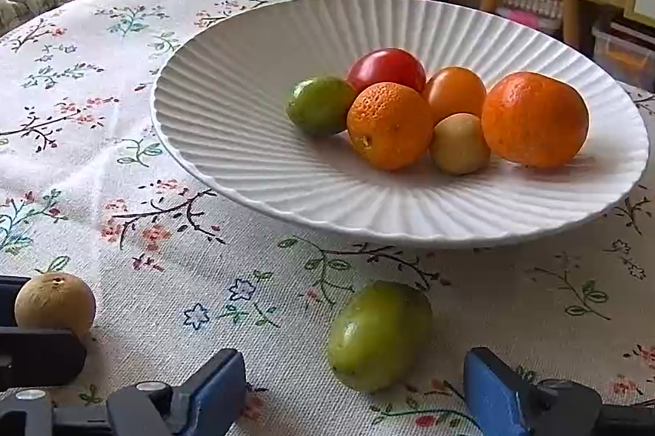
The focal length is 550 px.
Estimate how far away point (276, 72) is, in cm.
26.0
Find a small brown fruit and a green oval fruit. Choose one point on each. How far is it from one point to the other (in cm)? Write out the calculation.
Small brown fruit: pixel (55, 304), depth ≈ 15.0 cm
Green oval fruit: pixel (377, 334), depth ≈ 14.9 cm
Offset across the image ≈ 9.7 cm
Depth offset = 15.0 − 14.9 = 0.1 cm
Distance = √(offset across the image² + depth offset²) = √(9.7² + 0.1²) = 9.7 cm
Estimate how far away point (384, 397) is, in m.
0.157
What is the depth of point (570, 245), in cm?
21.0
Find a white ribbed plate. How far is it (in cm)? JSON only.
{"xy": [224, 127], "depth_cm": 21.2}
